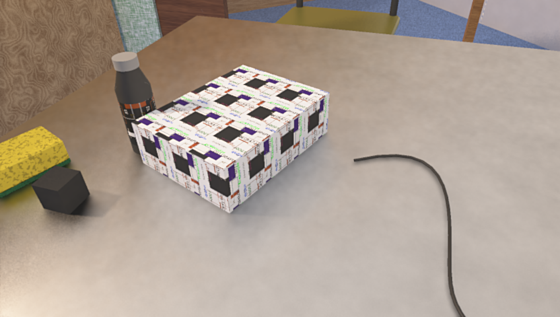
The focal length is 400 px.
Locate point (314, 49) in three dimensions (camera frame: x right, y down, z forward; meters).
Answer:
(0.072, -0.232, 0.838)

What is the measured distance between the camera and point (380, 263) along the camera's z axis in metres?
0.396

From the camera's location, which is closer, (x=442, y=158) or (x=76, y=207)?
(x=76, y=207)

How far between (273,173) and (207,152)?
3.85 inches

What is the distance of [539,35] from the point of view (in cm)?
239.8

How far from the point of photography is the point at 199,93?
1.811ft

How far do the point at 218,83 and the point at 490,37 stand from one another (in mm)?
2537

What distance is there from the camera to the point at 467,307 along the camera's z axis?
355 mm

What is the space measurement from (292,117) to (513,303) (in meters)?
0.301

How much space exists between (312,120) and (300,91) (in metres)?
0.047

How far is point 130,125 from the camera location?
524 millimetres

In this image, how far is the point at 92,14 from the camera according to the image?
1.063 meters

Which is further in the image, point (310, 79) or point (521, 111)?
point (310, 79)

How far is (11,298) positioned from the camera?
374mm

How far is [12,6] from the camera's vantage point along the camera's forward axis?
857mm

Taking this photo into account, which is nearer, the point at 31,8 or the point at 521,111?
the point at 521,111

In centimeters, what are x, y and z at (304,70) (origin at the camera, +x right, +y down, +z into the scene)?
(4.6, -16.9, 75.7)
